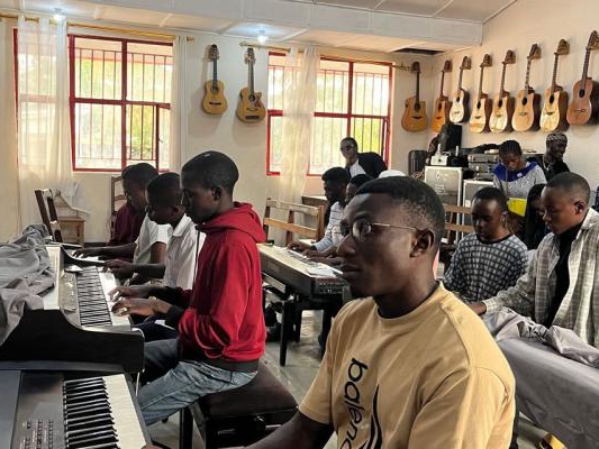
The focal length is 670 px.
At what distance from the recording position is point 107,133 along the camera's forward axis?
9.72 m

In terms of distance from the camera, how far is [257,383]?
8.76ft

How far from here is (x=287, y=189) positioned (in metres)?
10.2

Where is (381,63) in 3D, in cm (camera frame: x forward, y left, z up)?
(1087, -134, 263)

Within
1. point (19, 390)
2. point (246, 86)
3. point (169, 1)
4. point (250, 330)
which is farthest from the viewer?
point (246, 86)

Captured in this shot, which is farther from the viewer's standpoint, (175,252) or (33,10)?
(33,10)

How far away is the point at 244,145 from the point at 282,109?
0.82 metres

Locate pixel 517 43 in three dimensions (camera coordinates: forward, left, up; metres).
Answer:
(9.09, -2.99, 2.49)

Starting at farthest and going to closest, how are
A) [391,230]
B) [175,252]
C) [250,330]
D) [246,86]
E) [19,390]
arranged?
[246,86] → [175,252] → [250,330] → [19,390] → [391,230]

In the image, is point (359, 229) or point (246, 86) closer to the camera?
point (359, 229)

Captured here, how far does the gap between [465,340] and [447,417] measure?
149 mm

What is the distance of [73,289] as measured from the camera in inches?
118

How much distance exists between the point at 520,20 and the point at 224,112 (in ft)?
14.4

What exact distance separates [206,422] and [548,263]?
1.74 metres

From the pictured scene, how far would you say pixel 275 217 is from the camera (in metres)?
10.7

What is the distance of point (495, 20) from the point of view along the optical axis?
31.5ft

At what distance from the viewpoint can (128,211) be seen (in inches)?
193

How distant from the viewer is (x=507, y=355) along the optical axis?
267cm

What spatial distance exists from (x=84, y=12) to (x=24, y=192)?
2.52m

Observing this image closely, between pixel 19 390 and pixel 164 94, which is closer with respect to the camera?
pixel 19 390

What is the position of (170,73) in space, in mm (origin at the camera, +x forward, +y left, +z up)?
(9896, 1900, 2224)

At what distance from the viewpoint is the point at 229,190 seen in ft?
8.85

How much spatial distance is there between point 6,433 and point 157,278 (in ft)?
7.68
